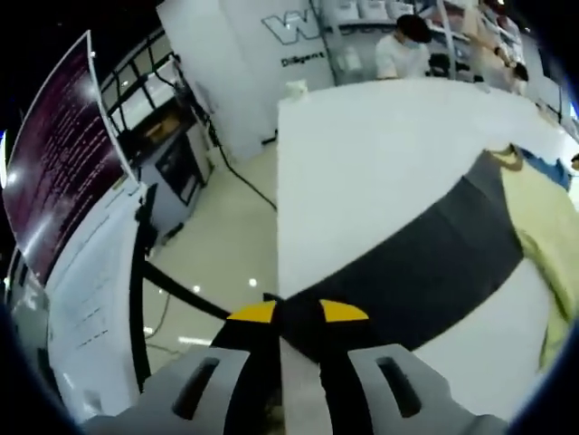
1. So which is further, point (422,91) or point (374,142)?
point (422,91)
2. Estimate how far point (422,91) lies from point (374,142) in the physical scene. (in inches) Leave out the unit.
19.2
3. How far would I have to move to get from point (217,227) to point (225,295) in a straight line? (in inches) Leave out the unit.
25.5
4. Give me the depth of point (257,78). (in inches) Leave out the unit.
72.7
